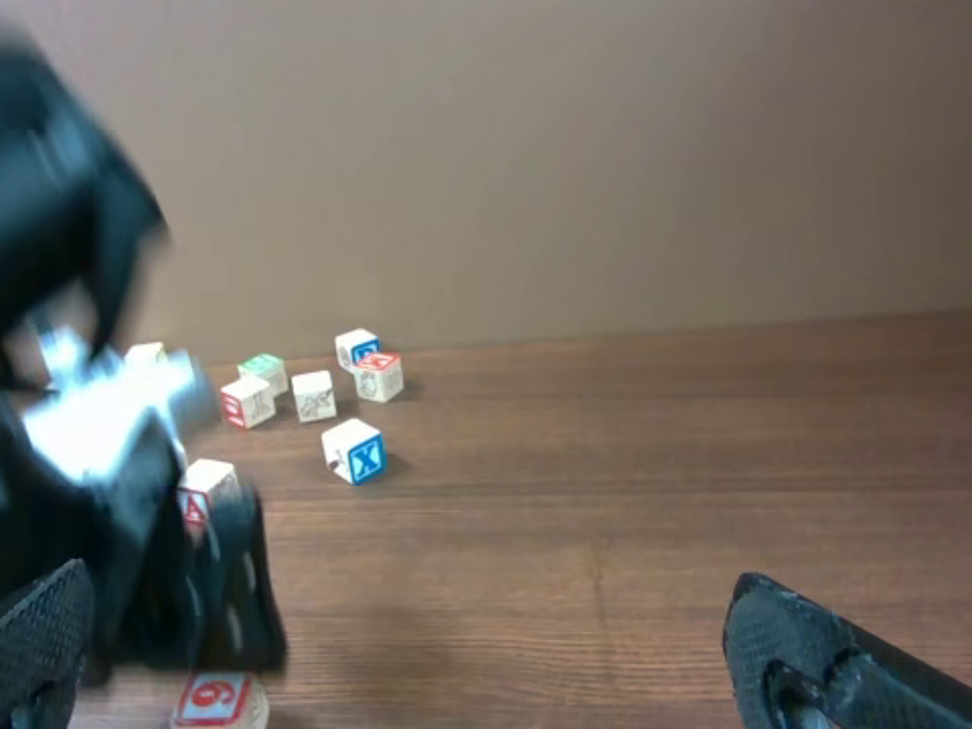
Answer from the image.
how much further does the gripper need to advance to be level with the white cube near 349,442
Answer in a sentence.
The remaining forward travel before the fingers are even with the white cube near 349,442 is 0.312 metres.

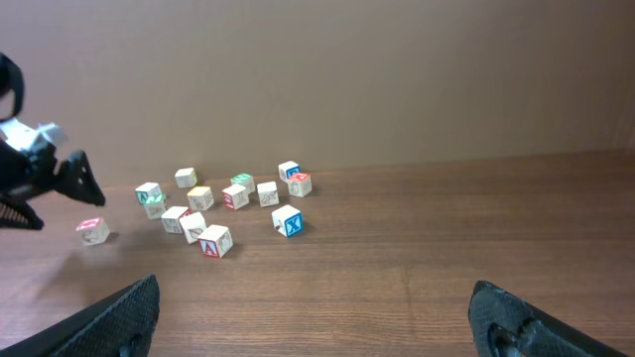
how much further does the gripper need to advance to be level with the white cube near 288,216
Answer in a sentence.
The remaining forward travel before the fingers are even with the white cube near 288,216 is 0.311 metres.

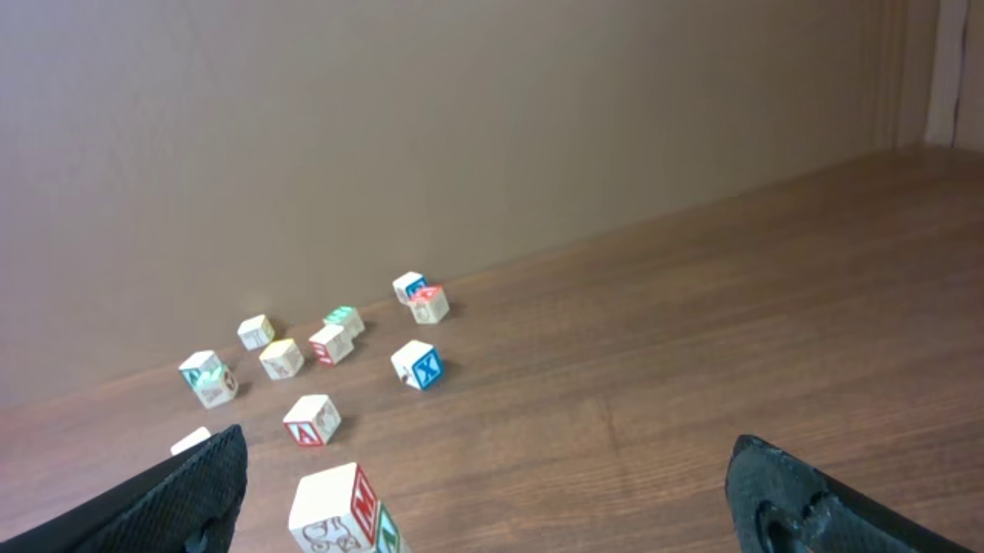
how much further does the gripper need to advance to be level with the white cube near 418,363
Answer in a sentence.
The remaining forward travel before the fingers are even with the white cube near 418,363 is 0.299 metres.

